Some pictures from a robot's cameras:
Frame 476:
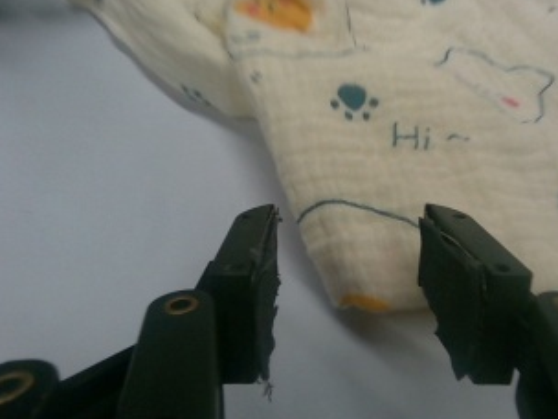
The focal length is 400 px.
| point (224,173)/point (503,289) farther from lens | Point (224,173). |
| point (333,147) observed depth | 14 cm. |
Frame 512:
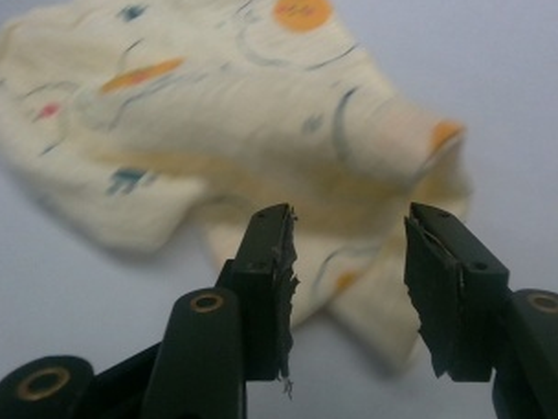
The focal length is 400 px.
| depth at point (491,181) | 17 cm. |
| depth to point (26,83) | 23 cm. |
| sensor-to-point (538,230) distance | 16 cm. |
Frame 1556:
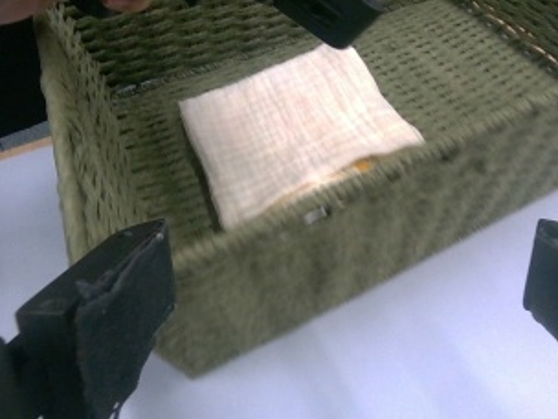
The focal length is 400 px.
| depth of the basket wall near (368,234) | 17 cm. |
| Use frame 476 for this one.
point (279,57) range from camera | 17 cm. |
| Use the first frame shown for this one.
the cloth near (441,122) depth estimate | 15 cm. |
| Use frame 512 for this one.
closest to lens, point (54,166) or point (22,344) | Point (22,344). |
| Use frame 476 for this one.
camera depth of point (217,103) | 18 cm. |
